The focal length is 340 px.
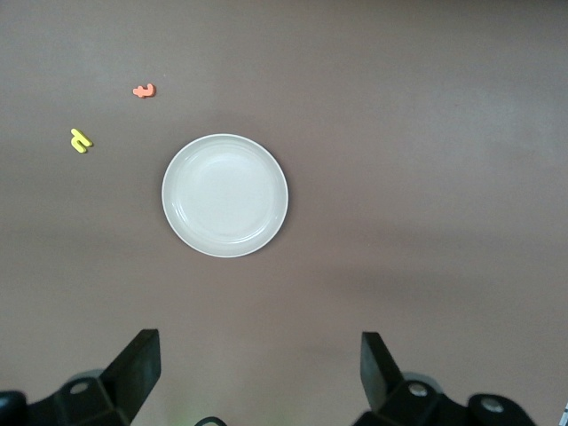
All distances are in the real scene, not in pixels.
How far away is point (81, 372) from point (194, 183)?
0.422 metres

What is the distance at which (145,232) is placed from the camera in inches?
22.71

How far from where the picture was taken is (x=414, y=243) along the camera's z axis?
1.936ft

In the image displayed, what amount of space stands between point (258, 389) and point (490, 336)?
443mm

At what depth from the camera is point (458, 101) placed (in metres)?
0.541

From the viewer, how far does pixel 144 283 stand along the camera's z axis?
0.597 m

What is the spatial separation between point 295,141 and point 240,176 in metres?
0.104

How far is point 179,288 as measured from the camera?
1.968 feet

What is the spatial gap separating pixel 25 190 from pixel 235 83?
38.6 centimetres

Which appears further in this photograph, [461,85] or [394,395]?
[461,85]

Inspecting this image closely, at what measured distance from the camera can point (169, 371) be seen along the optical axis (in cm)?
63.4

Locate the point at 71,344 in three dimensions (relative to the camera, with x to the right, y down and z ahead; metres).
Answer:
(-0.391, 0.237, 0.619)

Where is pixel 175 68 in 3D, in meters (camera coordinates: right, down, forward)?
(-0.169, -0.223, 0.522)

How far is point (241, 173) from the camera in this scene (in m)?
0.552

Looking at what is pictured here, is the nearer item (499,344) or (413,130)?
(413,130)

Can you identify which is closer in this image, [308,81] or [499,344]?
[308,81]

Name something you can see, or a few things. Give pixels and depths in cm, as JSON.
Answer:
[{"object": "beige plate", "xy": [225, 194], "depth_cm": 56.0}]

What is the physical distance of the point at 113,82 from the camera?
1.719 ft
